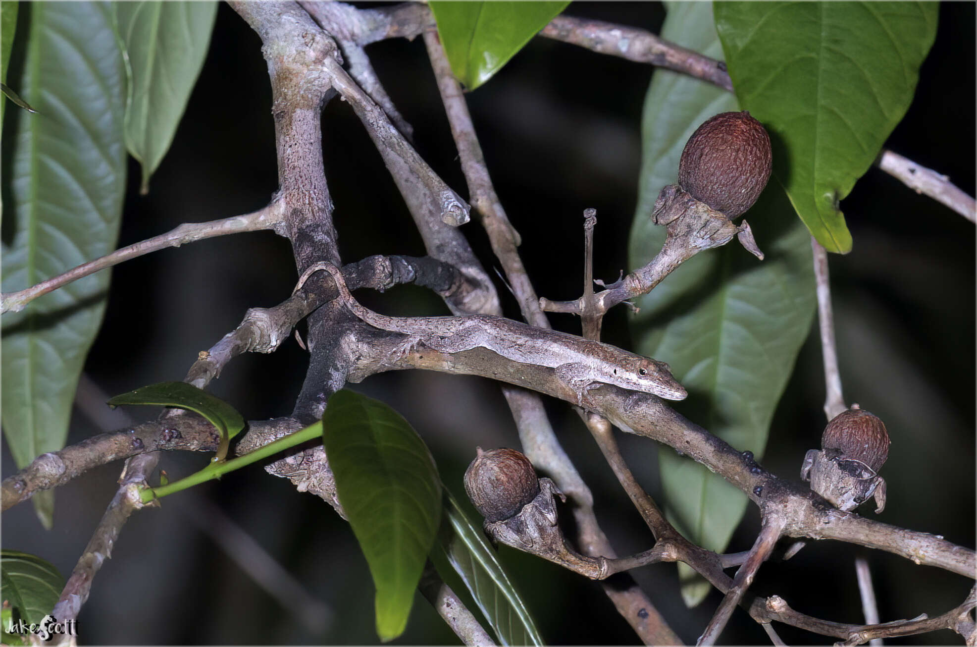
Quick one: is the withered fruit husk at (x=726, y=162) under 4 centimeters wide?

yes

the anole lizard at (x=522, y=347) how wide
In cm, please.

0.7 centimeters

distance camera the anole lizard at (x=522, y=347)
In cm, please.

16.2 centimeters

